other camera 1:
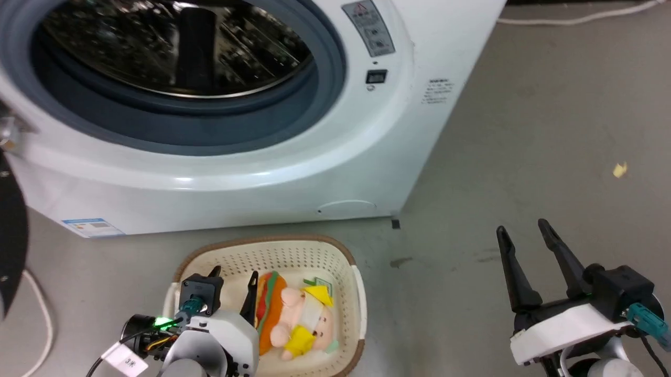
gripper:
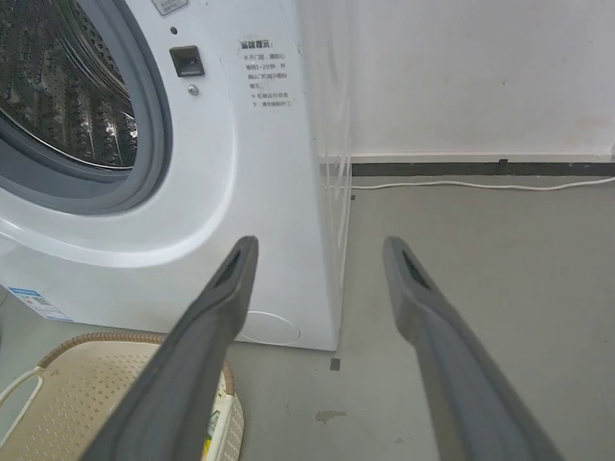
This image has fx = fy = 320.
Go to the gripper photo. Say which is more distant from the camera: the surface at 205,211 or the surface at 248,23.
The surface at 205,211
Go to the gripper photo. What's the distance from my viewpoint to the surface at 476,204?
Approximately 76.5 cm
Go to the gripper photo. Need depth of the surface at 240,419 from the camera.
Approximately 44.4 cm
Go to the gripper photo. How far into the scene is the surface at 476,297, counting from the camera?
Approximately 59.7 cm
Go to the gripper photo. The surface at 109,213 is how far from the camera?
Approximately 39.4 cm
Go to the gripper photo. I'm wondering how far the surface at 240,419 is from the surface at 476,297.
Approximately 46.9 cm
